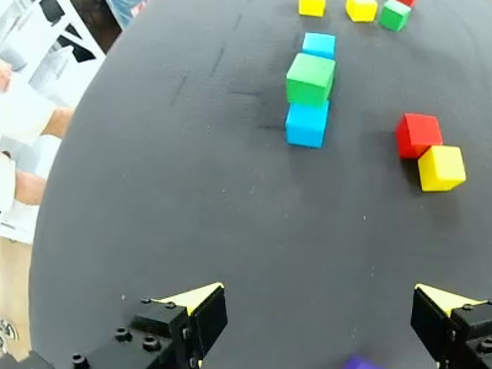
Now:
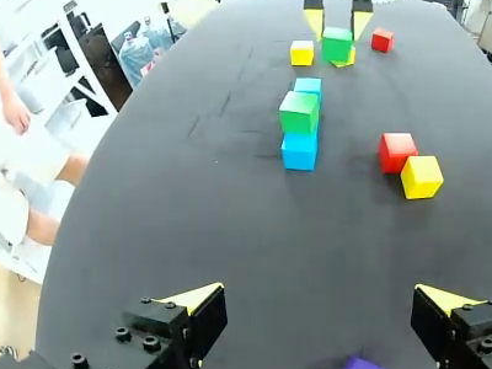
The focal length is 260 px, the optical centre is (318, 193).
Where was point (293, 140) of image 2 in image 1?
[300, 113]
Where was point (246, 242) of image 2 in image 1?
[244, 232]
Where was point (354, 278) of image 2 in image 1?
[361, 277]
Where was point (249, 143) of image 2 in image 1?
[247, 108]
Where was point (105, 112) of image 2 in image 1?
[92, 56]
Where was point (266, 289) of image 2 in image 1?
[266, 286]
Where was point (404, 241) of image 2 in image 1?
[415, 239]
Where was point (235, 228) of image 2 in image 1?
[231, 214]
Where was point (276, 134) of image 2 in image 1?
[279, 101]
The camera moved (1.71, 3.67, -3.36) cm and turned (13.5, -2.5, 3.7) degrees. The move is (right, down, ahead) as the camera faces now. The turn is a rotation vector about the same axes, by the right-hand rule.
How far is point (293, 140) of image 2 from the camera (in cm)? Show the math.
In image 1: (300, 113)
Lens distortion: small
Corrected for the turn = (300, 113) rotated by (-13.5, 2.5, -3.7) degrees = (309, 178)
Disparity in y = 178 − 140 = 38 px
Pixels from centre = 178 − 193 = -15 px
Depth = (focal length × move down − pixels from centre × move ahead) ÷ disparity = (260 × 3.67 − (-15) × (-3.36)) ÷ 38 = (954.2 − 50.4) ÷ 38 = 903.8 ÷ 38 = 23.8 cm
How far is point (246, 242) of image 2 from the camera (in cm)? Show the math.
In image 1: (244, 232)
Lens distortion: small
Corrected for the turn = (244, 232) rotated by (-13.5, 2.5, -3.7) degrees = (256, 302)
Disparity in y = 302 − 242 = 60 px
Pixels from centre = 302 − 193 = 109 px
Depth = (focal length × move down − pixels from centre × move ahead) ÷ disparity = (260 × 3.67 − 109 × (-3.36)) ÷ 60 = (954.2 − (-366.24)) ÷ 60 = 1320.44 ÷ 60 = 22.0 cm
